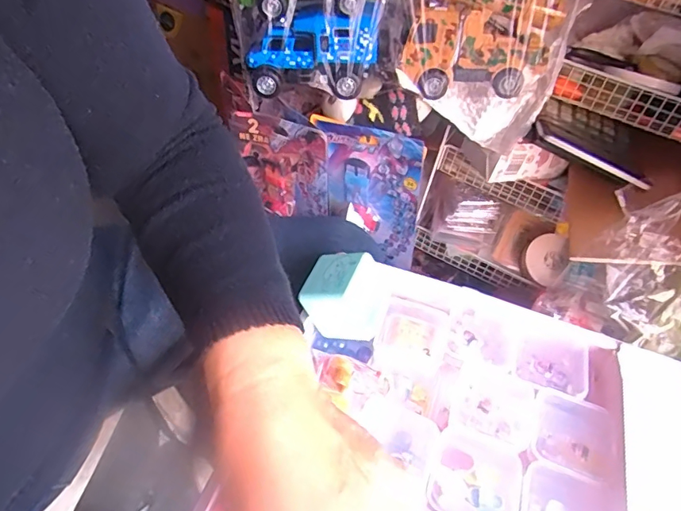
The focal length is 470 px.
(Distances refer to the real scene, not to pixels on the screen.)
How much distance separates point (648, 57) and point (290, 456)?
1.875 feet

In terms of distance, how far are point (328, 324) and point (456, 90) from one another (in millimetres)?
321

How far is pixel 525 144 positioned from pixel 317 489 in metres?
0.473

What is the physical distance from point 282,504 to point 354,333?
6.97 inches

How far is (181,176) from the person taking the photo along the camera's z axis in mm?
297

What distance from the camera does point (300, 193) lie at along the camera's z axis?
629mm

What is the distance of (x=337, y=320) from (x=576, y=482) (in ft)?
0.639

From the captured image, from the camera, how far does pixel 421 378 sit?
382 millimetres

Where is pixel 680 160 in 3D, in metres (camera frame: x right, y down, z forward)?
(0.399, -0.112, 0.539)

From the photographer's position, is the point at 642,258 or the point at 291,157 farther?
the point at 291,157

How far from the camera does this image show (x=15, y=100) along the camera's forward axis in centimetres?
17.8

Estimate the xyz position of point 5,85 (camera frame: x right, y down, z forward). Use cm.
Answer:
(-12.5, -6.4, 17.2)

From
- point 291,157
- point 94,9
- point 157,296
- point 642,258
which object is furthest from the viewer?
point 291,157

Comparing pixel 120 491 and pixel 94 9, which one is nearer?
pixel 94 9

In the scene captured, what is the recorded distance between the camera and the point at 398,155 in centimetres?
55.8

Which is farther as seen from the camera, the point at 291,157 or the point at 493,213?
the point at 493,213

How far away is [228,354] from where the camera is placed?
24.1cm

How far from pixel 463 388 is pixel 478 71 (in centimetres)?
30.7

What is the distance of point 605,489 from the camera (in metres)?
0.314

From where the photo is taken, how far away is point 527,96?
20.84 inches

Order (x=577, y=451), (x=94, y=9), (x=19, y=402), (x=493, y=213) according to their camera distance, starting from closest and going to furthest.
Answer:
(x=94, y=9) → (x=19, y=402) → (x=577, y=451) → (x=493, y=213)

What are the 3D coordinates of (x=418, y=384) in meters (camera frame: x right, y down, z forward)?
(0.062, 0.101, 0.381)

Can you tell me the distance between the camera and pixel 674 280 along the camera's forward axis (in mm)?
486
